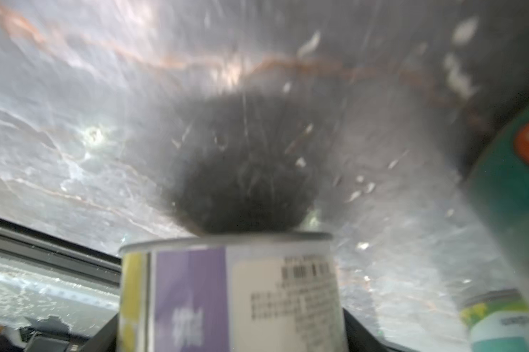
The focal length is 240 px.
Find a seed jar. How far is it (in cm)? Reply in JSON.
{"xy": [231, 303], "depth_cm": 5.7}
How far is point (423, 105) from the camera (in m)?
0.061
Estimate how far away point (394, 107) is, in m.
0.062
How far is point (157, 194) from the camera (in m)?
0.102
